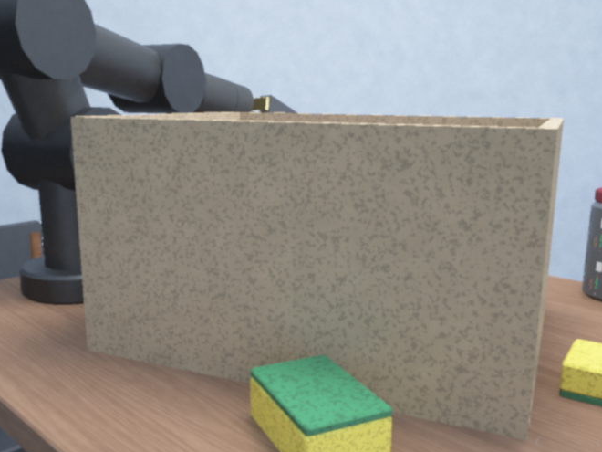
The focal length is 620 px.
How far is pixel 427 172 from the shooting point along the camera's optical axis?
0.437 metres

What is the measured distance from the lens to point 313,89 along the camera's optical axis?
289.6 centimetres

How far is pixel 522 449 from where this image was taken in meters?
0.430

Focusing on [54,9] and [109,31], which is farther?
[109,31]

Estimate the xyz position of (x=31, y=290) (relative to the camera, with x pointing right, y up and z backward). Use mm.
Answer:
(-316, -76, -730)

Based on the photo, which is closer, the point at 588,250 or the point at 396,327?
the point at 396,327

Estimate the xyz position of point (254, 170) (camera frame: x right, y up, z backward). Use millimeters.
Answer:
(-37, 44, -490)

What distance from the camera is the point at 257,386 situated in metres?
0.453

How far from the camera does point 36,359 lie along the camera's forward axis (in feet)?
1.884

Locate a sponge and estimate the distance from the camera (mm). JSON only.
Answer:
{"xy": [320, 417], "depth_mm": 393}

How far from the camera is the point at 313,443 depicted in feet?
1.256

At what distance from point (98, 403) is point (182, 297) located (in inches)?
4.29

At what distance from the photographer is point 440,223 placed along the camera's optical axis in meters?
0.439

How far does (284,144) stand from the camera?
1.562ft

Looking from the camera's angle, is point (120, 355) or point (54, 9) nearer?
point (120, 355)

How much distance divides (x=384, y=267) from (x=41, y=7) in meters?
0.445

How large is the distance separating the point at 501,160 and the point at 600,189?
40.6cm

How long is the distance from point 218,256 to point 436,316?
185mm
